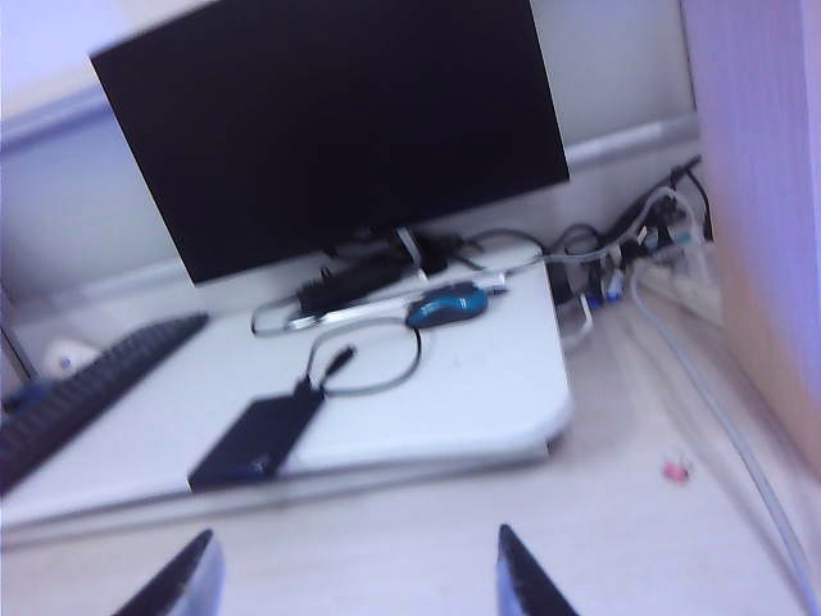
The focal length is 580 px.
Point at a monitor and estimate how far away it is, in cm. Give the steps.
Position in the image: (332, 127)
Edge pixels: (136, 162), (541, 50)
Span in pixels = sqrt((541 - 136)^2 + (162 - 50)^2) = 420 px
Real span ≈ 53.7 cm
Distance = focal length * real span / span in pixels = 580 * 53.7 / 420 = 74.2 cm
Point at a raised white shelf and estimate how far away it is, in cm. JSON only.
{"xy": [513, 384], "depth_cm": 48.2}
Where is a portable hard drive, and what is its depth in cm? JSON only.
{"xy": [258, 440], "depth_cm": 50.6}
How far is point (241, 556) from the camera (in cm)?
47.8
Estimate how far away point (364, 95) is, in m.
0.699
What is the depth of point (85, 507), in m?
0.540
